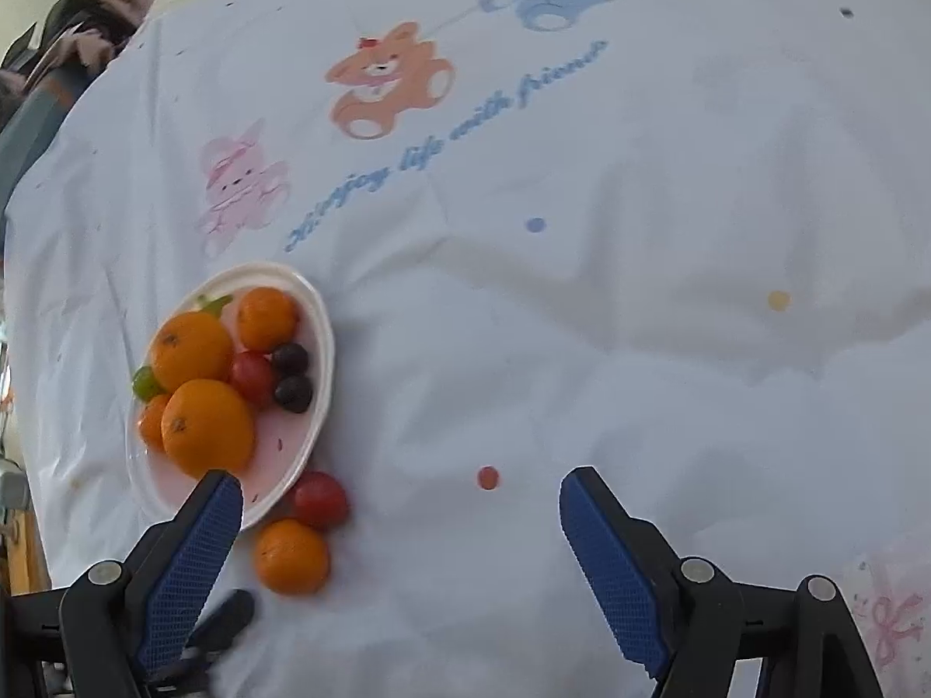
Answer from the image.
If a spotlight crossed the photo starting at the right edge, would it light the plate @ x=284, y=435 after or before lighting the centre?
after
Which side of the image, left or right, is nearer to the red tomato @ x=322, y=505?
left
